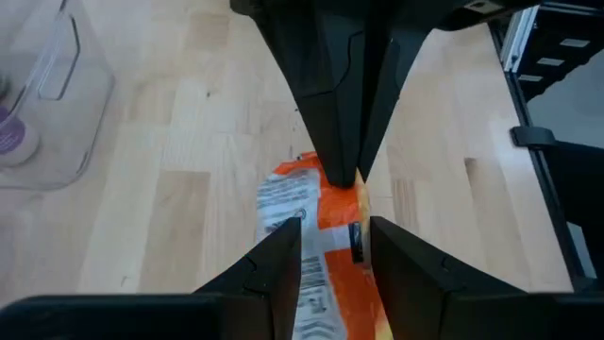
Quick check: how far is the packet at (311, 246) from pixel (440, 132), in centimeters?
30.8 centimeters
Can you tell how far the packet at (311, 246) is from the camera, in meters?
0.107 meters
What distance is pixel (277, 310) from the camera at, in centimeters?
6.4 centimeters
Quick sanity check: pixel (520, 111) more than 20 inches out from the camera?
No
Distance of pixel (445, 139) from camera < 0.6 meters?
Yes
